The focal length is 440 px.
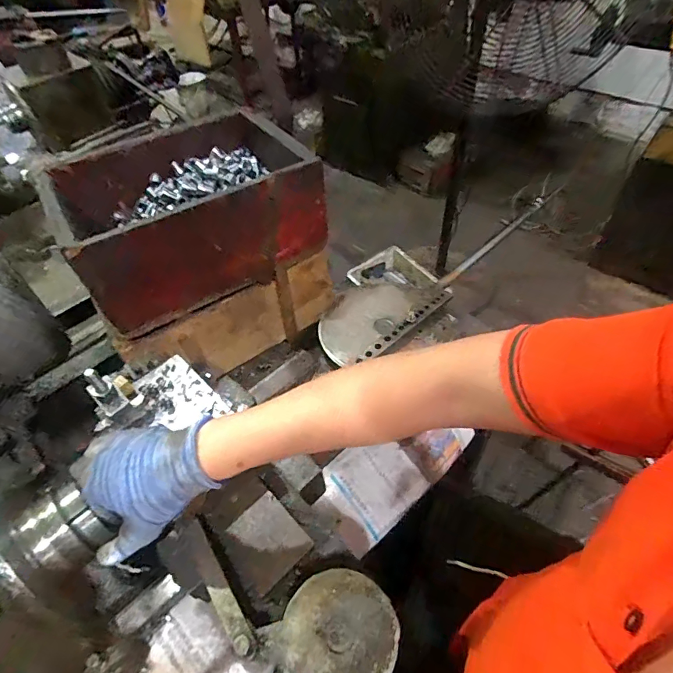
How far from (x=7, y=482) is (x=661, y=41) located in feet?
7.56

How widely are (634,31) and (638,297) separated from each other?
3.305ft

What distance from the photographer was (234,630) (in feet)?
1.24

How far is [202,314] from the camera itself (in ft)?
2.18

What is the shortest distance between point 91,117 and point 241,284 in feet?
2.51

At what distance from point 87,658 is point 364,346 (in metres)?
0.44

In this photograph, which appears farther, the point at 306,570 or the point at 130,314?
the point at 130,314

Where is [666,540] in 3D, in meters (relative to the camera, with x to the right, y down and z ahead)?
(0.157, 0.097, 0.208)

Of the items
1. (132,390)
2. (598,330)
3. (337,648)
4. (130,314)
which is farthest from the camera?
(130,314)

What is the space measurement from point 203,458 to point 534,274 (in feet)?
6.75

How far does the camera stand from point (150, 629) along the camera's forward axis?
0.44 m

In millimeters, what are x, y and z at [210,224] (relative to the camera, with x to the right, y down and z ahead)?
(-169, -149, 585)

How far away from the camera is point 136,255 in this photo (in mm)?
565

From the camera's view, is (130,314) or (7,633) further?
(130,314)

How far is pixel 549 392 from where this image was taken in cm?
27.8

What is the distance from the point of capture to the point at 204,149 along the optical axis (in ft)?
2.39

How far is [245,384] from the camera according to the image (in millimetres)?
754

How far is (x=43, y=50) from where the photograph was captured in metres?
1.02

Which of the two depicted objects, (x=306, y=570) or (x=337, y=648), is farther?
(x=306, y=570)

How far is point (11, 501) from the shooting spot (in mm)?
506

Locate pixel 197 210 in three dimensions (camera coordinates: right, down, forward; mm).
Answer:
(-178, -161, 561)

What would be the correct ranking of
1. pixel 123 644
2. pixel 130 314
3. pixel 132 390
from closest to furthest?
pixel 123 644 → pixel 132 390 → pixel 130 314

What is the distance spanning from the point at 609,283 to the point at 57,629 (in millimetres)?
2271
